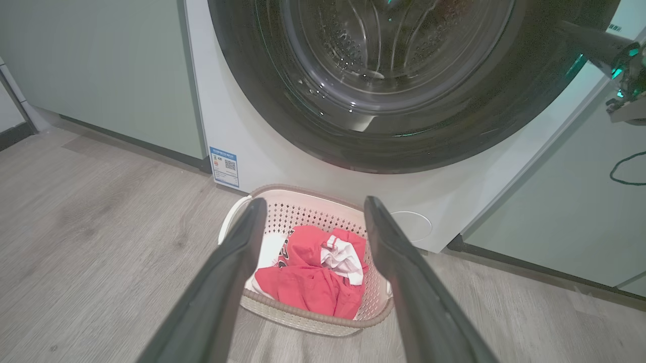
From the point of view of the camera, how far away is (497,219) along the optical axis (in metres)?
0.526

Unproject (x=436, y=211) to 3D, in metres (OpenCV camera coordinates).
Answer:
(0.246, 0.044, 0.538)

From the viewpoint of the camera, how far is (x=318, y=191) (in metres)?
0.535

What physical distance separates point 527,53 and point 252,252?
0.388 m

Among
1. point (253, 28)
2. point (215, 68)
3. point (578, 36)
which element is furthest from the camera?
point (215, 68)

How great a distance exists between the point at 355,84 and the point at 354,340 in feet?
1.592

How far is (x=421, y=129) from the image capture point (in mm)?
388

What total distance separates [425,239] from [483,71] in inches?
15.76

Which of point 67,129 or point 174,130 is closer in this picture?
point 174,130

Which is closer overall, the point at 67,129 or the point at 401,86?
the point at 401,86

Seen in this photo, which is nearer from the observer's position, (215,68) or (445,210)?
(215,68)

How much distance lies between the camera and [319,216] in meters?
0.565

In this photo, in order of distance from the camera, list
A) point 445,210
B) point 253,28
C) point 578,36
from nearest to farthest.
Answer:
point 578,36
point 253,28
point 445,210

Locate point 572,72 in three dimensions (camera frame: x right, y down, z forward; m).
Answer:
(0.296, -0.141, 0.278)

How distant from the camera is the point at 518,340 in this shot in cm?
54.3

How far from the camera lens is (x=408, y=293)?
65mm

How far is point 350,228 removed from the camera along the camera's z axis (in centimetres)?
55.8

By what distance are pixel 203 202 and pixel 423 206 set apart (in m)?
0.549

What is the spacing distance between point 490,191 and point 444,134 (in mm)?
183

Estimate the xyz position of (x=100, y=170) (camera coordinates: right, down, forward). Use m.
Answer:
(-0.628, -0.059, 0.679)

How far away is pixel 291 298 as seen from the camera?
1.434 ft

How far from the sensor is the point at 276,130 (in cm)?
45.8

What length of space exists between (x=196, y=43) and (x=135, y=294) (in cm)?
48.7
